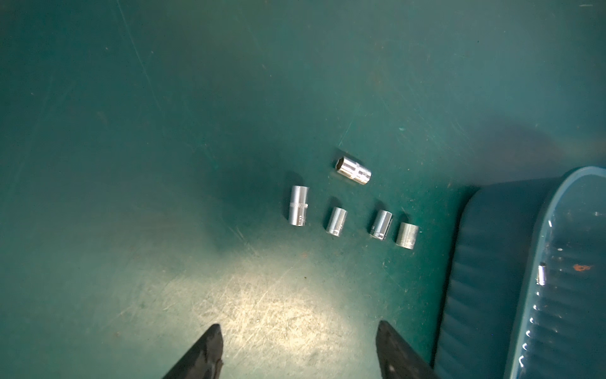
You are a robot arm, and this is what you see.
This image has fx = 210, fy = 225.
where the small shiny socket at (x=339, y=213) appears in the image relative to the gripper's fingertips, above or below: above
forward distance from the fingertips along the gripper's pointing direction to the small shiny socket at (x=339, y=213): 70 millimetres
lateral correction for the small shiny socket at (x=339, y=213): right
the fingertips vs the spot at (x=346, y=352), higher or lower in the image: higher
